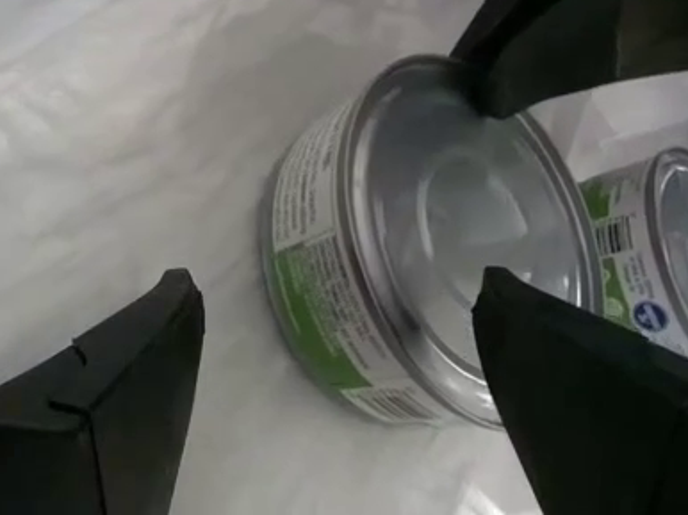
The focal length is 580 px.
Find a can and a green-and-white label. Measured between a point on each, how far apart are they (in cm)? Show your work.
Can: at (423, 193), depth ≈ 12.9 cm
Green-and-white label: at (339, 343), depth ≈ 11.9 cm
Difference in the image plane ≈ 3.7 cm
Depth difference = 12.9 − 11.9 = 1.0 cm
Total distance = √(difference in the image plane² + depth difference²) = √(3.7² + 1.0²) = 3.8 cm
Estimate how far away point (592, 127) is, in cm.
25.2
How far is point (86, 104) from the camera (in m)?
0.122
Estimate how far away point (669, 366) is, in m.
0.067
